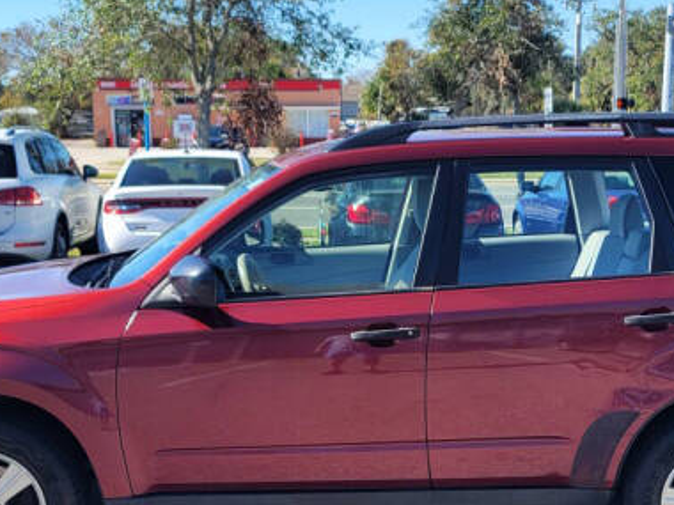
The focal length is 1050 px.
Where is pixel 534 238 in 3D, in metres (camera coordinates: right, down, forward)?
(0.81, -0.06, 4.28)

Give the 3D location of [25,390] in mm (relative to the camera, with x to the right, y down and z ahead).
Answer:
(-1125, 503, 3826)

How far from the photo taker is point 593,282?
3.97 meters

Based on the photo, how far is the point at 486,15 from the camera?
3432cm

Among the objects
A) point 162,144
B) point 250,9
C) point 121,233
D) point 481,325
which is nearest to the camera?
point 481,325

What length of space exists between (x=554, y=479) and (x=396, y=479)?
0.60 meters

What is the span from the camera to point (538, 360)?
3863 mm

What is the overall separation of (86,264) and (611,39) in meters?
71.9

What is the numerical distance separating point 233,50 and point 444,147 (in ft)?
67.8

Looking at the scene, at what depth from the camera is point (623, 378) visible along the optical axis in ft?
12.7

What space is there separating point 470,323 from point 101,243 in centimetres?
842

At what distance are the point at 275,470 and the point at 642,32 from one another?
80.9 meters

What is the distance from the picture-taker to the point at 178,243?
161 inches

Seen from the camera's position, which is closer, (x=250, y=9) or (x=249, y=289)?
(x=249, y=289)

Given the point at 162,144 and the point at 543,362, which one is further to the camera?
the point at 162,144

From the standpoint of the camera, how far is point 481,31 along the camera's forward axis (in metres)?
34.5

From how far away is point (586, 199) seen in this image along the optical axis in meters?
4.24

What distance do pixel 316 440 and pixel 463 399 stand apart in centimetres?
57

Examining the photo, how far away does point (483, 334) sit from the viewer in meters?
3.86

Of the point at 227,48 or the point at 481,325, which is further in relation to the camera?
the point at 227,48

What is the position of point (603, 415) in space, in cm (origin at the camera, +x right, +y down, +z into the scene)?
(100, 61, 389)

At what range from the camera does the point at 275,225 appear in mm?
4109

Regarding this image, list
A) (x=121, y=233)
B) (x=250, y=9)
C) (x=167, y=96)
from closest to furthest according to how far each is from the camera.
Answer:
(x=121, y=233) < (x=250, y=9) < (x=167, y=96)
